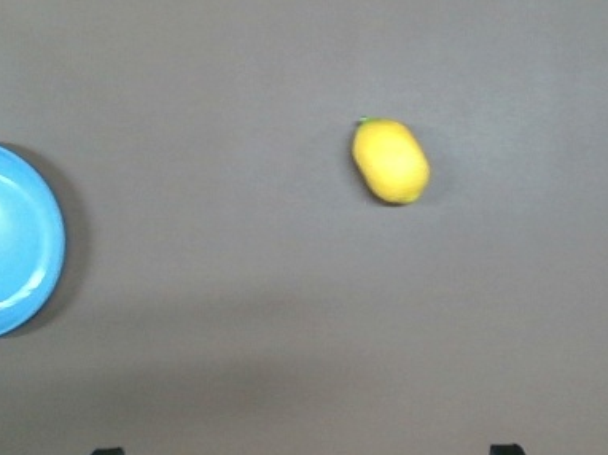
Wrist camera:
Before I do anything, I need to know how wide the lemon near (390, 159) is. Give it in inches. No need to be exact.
Just about 2 in.
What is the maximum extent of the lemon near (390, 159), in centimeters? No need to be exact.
9 cm end to end.
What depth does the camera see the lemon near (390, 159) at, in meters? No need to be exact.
The depth is 0.56 m.
